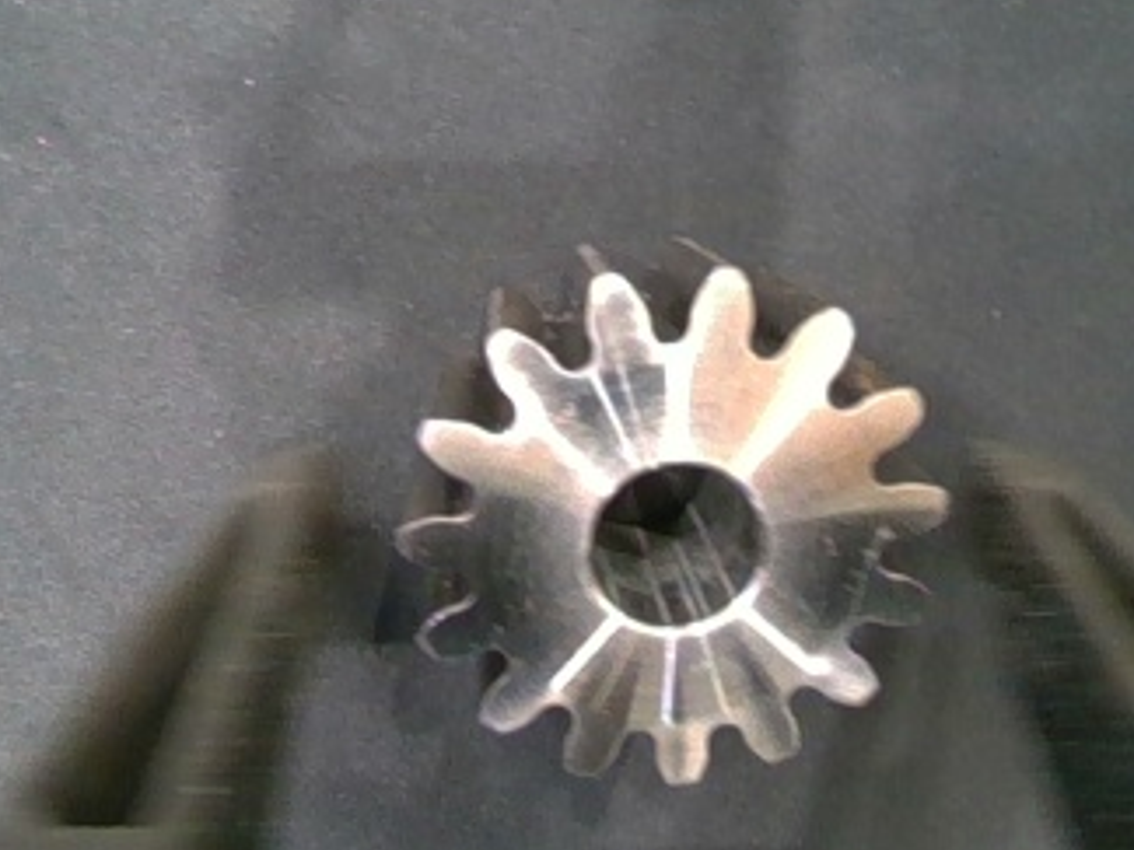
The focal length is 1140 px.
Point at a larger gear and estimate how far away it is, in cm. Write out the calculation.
Position in the image: (677, 529)
Opposite edges: (603, 767), (736, 271)
Size in the image = √((736 − 603)² + (767 − 271)²) = 514 px
Physical size ≈ 4.7 cm
Distance from the camera = focal length × physical size / size in the image = 1140 × 4.7 / 514 = 10.4 cm
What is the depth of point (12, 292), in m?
0.12
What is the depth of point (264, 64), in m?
0.12
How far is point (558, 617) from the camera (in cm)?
10.2
